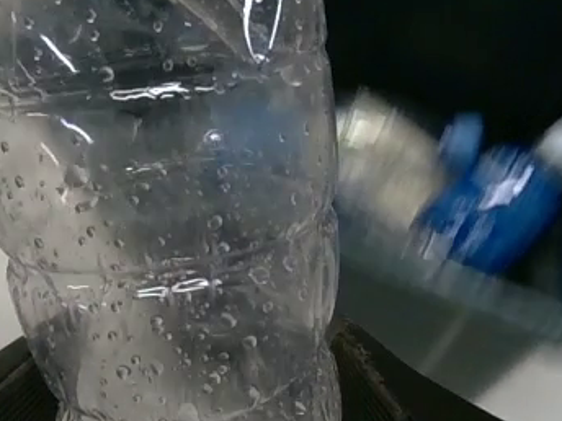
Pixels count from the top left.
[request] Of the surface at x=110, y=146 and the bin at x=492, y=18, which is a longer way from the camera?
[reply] the bin at x=492, y=18
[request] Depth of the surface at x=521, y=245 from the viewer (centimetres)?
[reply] 41.2 centimetres
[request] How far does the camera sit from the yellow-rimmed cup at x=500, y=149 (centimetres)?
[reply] no yellow-rimmed cup in view
